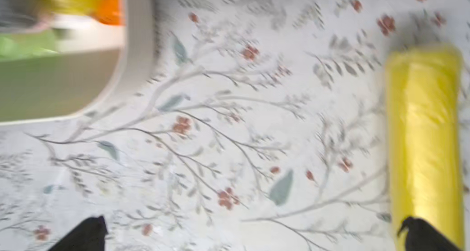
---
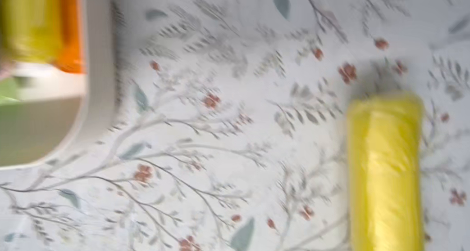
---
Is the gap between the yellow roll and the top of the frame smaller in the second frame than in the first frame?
no
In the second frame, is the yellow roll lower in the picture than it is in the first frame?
yes
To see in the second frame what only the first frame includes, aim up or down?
down
